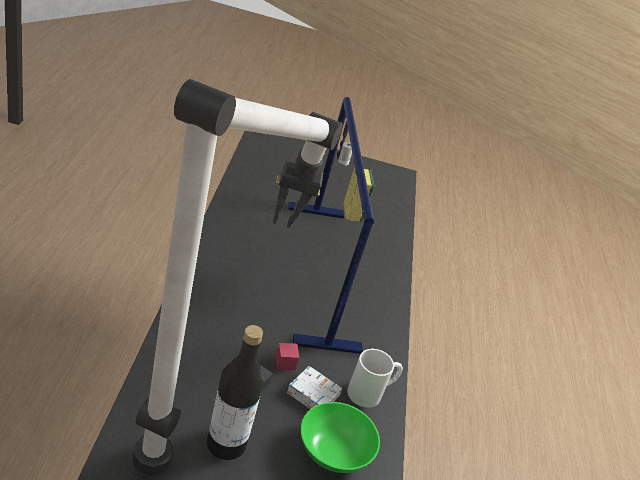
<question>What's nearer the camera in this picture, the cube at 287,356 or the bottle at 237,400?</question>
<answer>The bottle</answer>
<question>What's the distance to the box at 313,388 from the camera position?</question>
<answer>1.49 meters</answer>
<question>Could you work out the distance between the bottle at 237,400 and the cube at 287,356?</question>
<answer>0.30 meters</answer>
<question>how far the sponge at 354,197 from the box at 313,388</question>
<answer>0.43 meters</answer>
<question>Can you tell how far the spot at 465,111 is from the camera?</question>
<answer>5.09 meters</answer>
